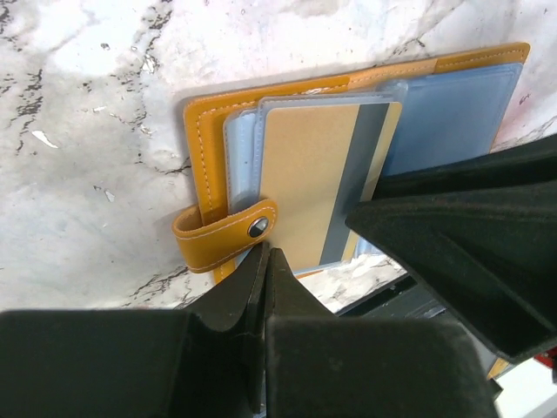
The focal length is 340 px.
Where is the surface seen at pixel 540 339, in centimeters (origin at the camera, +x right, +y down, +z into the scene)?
(8.7, 4.2, 11.3)

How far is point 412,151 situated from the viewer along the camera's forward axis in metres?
0.151

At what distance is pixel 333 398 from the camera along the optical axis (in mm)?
28

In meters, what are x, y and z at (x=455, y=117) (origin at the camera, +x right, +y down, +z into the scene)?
(0.076, -0.042, 0.148)

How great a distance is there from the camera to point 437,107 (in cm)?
14.0

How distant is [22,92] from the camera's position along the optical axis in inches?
3.40

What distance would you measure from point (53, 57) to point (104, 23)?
0.051ft

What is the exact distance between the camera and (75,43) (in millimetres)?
85

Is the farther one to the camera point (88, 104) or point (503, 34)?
point (503, 34)

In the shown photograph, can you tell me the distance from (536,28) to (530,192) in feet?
0.322

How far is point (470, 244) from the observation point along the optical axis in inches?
4.72

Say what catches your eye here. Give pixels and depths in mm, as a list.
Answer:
- marble tabletop (87, 130): 98 mm
- card holder (204, 130): 108 mm

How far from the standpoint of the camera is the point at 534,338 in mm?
115

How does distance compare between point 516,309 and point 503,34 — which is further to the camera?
point 503,34

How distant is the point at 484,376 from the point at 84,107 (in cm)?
10.7

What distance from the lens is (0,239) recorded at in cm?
10.6

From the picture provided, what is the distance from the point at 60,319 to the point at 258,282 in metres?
0.069

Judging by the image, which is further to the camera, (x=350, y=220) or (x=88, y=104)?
(x=350, y=220)
